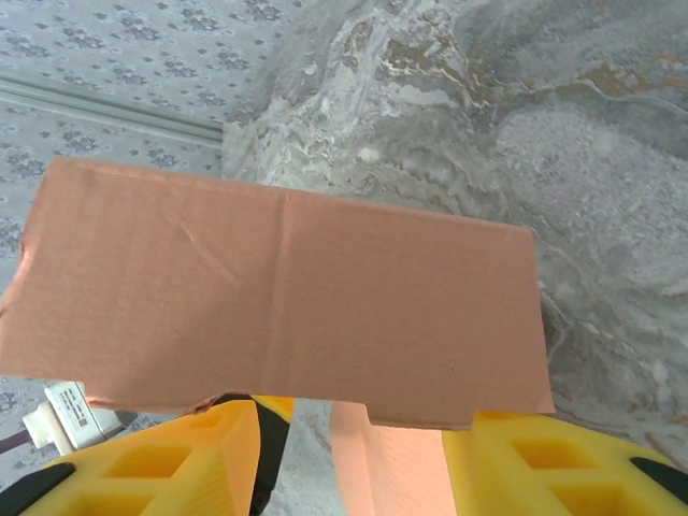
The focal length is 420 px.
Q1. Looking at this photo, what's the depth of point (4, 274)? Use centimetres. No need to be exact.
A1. Approximately 60 cm.

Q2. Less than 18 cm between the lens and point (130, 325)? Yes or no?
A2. yes

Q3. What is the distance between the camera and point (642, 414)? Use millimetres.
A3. Depth: 178 mm.

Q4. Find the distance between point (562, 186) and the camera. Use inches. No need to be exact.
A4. Around 9 in.

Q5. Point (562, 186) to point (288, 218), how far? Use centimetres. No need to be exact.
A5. Estimated: 19 cm.

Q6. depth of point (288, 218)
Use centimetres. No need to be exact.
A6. Approximately 8 cm.

